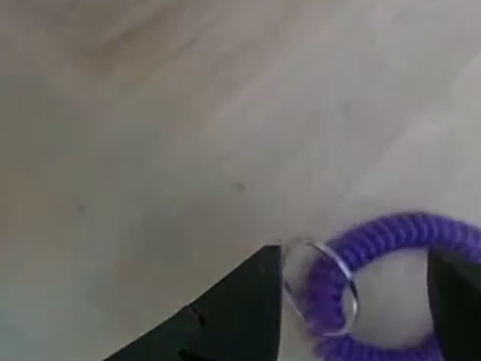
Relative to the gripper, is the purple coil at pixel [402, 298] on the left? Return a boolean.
false
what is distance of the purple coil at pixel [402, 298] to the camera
roughly 12.9 cm
